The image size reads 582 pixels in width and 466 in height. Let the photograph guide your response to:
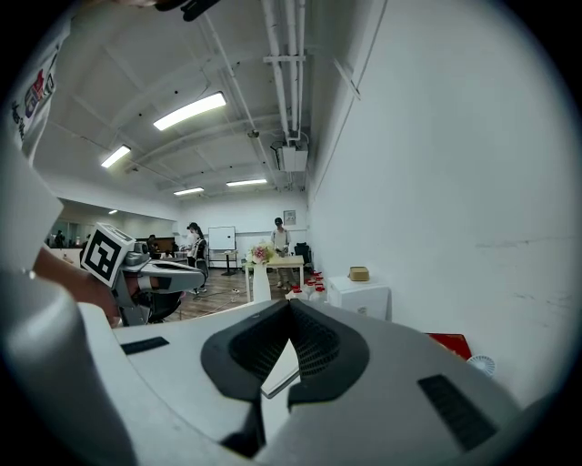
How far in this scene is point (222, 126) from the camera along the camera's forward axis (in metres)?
2.44

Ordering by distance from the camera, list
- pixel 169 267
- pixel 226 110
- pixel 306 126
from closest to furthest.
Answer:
pixel 169 267
pixel 226 110
pixel 306 126

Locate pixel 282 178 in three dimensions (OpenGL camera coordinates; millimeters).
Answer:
(-196, 1899, -4891)

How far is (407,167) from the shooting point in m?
0.46

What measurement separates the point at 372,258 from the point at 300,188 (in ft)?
16.64

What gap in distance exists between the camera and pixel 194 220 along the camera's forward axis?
5.57 meters

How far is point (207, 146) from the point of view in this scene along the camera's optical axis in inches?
117.61

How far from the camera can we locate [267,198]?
5542 mm

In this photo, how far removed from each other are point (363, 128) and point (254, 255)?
1.11 m

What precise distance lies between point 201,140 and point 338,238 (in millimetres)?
3645

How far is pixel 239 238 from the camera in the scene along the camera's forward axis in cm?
552.6

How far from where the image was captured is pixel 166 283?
0.476 feet

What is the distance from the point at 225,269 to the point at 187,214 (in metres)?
3.21

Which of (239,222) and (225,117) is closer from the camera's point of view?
(225,117)

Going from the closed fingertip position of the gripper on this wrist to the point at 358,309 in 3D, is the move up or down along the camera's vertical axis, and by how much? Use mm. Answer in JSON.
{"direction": "down", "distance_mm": 370}

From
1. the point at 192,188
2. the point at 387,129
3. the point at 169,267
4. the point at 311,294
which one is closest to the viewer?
the point at 169,267

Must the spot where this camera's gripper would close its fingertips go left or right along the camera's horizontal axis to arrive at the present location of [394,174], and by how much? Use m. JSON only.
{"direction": "right", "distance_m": 0.551}

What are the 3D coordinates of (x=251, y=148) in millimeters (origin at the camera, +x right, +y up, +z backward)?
(-979, 2202, -3336)

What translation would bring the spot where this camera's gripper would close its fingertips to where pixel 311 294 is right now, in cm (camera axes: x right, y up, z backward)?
(32.6, -80.8, -161.7)

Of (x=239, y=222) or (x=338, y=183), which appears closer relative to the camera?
(x=338, y=183)

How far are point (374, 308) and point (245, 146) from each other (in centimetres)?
402.1

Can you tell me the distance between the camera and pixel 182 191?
4557mm

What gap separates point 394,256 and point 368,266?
307mm

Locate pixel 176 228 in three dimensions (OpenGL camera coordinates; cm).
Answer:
(-519.5, 5.8, -541.9)

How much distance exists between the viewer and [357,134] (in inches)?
34.22

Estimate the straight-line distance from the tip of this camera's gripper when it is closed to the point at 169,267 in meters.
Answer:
0.21

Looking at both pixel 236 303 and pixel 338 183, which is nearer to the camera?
pixel 338 183
